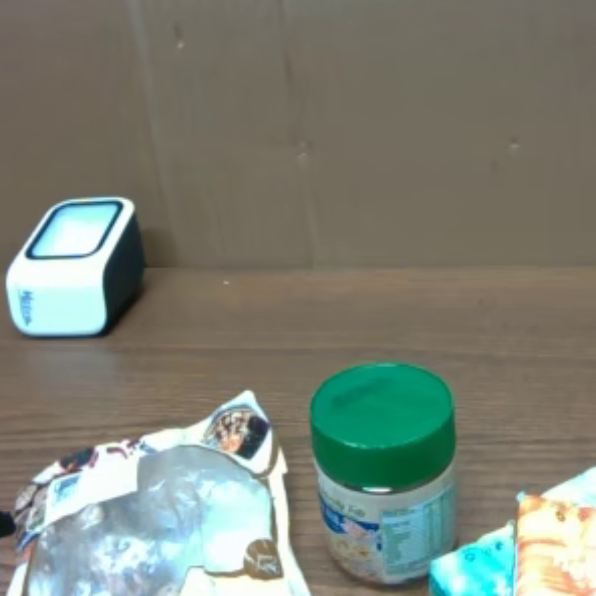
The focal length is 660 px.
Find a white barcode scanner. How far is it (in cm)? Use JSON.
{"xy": [73, 280], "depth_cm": 54.2}
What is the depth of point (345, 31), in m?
0.557
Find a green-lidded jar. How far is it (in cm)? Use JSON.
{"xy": [381, 411], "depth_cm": 29.2}
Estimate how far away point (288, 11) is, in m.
0.559
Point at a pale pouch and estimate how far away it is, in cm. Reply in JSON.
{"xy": [158, 568], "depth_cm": 29.0}
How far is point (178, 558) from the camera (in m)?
0.295
